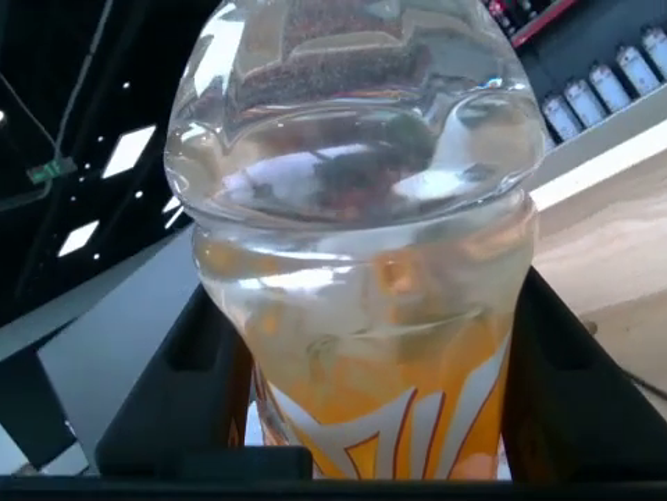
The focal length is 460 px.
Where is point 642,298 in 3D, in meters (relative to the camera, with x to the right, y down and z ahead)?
(0.330, 0.051, 0.485)

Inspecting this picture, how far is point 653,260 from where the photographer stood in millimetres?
471

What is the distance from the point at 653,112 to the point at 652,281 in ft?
0.602

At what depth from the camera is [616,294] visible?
0.504 m

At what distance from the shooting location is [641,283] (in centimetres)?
48.6

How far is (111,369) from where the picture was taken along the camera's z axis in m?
0.860

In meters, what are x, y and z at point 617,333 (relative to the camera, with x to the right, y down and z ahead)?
(0.288, 0.084, 0.460)

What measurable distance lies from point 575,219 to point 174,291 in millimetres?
641

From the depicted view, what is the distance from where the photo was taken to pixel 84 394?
84.7cm

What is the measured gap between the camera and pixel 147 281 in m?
0.822

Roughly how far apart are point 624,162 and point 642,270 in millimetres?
153

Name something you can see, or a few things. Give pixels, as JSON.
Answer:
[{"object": "bottle", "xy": [368, 291]}]

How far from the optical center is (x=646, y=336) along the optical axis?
426 millimetres

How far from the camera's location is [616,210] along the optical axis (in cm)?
47.0
